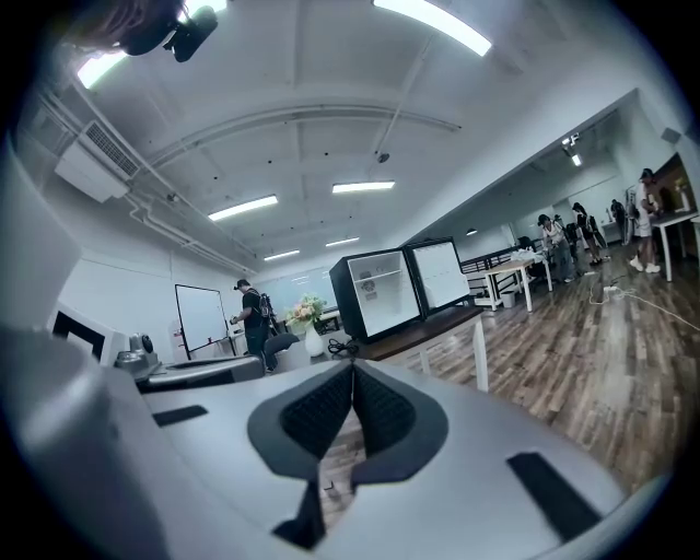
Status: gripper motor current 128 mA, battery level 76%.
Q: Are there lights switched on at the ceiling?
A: Yes, several ceiling lights are on.
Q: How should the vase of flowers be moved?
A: Gently, keeping it upright
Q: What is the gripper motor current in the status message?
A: The gripper motor current is 128 mA.
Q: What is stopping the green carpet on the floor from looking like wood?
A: There is no green carpet; the floor has a brown wood-plank look.
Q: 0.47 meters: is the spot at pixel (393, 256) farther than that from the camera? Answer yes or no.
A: Yes
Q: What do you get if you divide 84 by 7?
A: 84 divided by 7 is 12.
